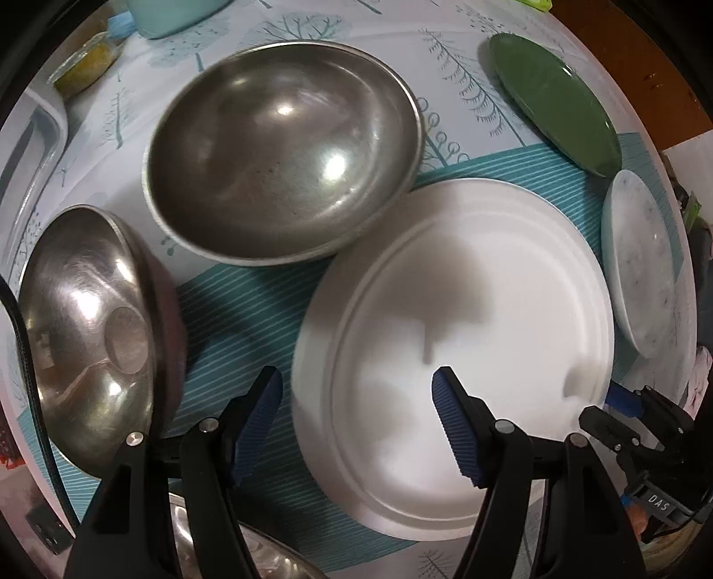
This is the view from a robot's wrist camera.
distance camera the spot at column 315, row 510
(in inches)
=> 5.7 in.
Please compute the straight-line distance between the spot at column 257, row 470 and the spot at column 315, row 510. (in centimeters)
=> 4.9 cm.
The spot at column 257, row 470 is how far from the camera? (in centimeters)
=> 14.5 cm.
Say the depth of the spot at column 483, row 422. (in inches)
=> 3.0 in.
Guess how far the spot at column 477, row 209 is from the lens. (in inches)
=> 6.0 in.
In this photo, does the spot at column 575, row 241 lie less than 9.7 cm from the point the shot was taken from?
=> Nope.
